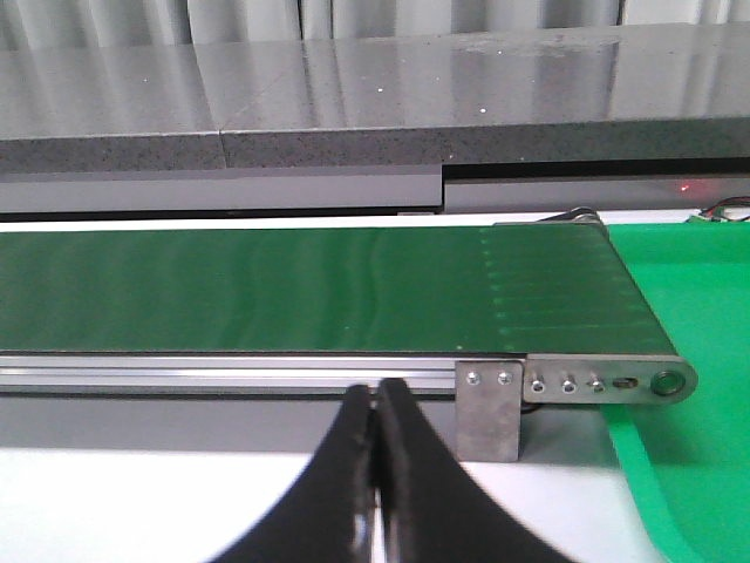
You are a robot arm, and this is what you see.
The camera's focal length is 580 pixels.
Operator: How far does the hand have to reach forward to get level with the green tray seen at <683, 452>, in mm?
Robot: Approx. 163 mm.
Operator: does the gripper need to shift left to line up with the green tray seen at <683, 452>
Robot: no
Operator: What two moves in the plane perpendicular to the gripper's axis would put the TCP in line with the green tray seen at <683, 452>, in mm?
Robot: Right: 164 mm, down: 132 mm.
